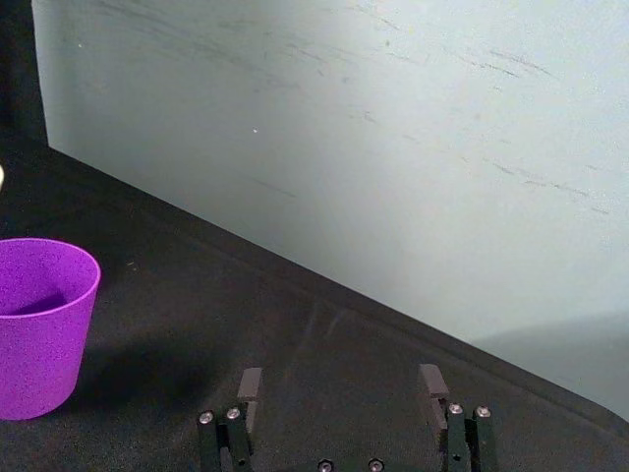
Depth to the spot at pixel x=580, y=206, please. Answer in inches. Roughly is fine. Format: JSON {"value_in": 24}
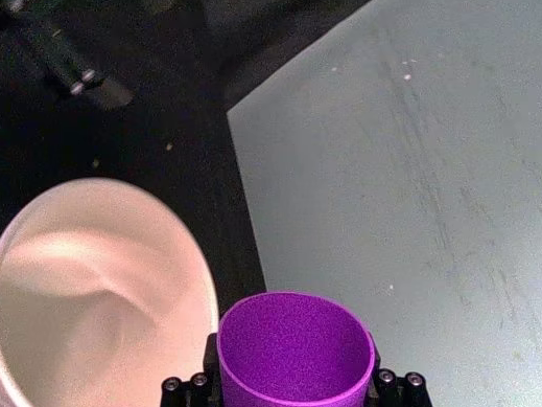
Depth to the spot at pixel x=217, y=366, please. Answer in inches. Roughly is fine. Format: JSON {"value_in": 6}
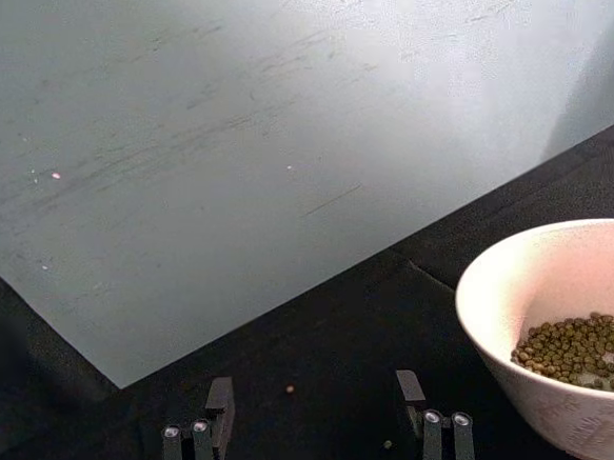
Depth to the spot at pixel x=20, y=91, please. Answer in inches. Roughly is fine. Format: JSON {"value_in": 22}
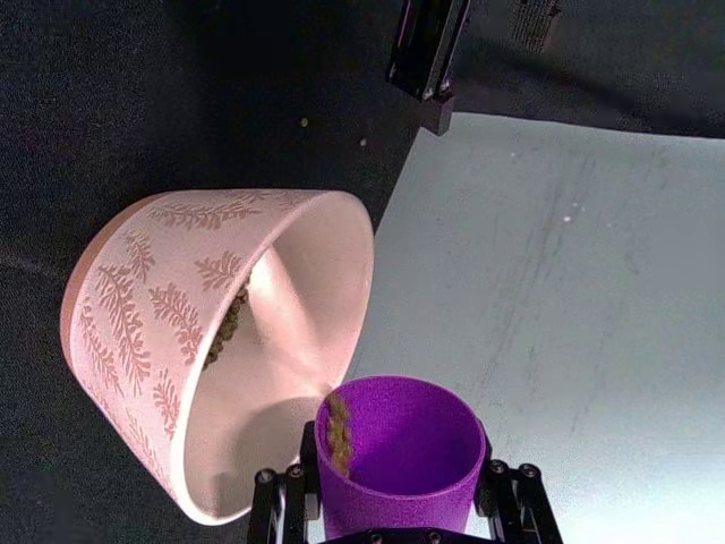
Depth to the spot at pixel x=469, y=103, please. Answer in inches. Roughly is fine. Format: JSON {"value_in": 28}
